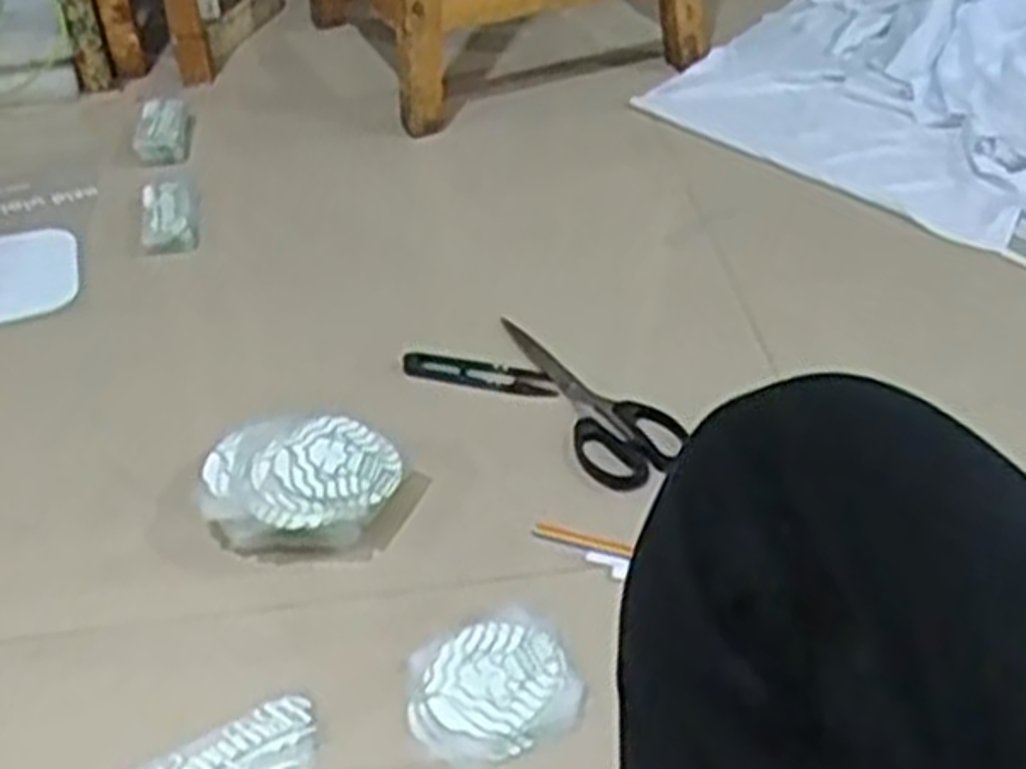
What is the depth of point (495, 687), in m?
0.696
